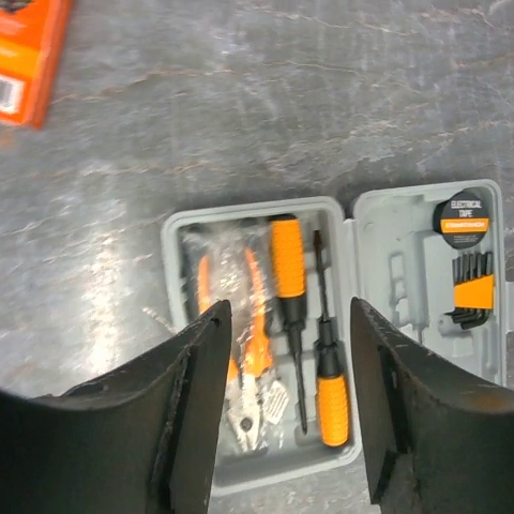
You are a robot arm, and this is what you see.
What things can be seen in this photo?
An open tool case with two screwdrivers, pliers in a clear plastic bag, a roll of electrical tape and a set of hex keys, plus part of an orange box and the gripper's dark fingers.
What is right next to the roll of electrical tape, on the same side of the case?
The set of hex keys.
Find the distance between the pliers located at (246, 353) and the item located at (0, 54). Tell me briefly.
About 22.7 centimeters.
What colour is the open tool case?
The open tool case is light grey.
